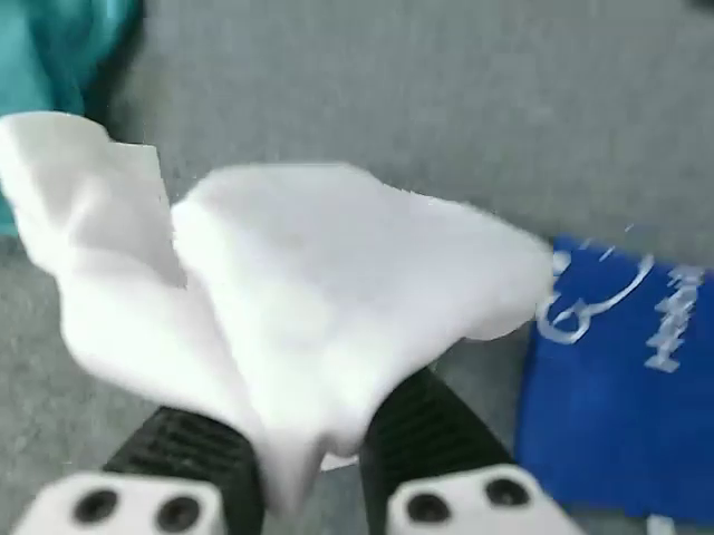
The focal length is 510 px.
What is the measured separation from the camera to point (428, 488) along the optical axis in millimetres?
76

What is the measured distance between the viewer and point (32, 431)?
0.32 metres

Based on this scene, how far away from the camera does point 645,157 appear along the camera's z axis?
1.123 ft

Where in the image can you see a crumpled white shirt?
(314, 280)

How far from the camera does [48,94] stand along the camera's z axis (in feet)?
0.90

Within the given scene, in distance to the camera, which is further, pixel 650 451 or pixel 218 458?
pixel 650 451

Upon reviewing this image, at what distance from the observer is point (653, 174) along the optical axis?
0.34m

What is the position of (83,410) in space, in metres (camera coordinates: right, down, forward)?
(-0.168, 0.094, 0.318)

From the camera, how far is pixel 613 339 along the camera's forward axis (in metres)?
0.30

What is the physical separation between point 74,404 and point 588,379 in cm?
31.5

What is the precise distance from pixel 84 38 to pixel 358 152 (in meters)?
0.18

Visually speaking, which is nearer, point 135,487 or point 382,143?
point 135,487

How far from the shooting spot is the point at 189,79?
0.35 m

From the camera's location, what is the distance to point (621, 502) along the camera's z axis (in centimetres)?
29.1

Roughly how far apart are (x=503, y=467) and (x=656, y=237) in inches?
12.28

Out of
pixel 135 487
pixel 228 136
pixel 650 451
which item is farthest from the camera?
pixel 228 136

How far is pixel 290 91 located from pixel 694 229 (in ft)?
0.94

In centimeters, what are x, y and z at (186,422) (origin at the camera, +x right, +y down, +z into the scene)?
(-3.1, 3.1, 9.7)
